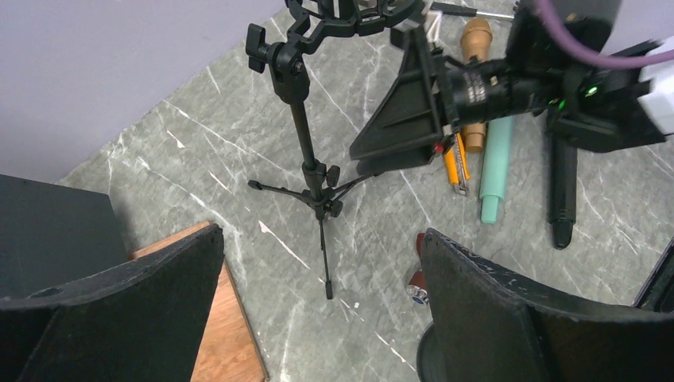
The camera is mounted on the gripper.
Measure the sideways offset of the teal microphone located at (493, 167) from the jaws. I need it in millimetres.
right: 222
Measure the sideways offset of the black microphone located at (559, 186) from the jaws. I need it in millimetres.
right: 307
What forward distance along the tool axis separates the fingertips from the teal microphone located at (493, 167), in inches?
9.8
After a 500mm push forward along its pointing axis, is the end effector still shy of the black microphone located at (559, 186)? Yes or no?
no
